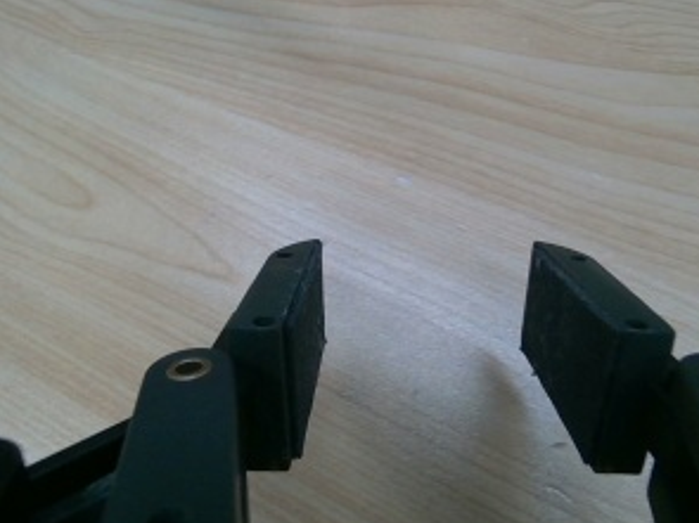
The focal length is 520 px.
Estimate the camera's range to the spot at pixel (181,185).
Maybe 14.8 centimetres.
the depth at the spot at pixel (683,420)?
That's 6.1 centimetres.
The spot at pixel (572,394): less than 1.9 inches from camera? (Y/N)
N.
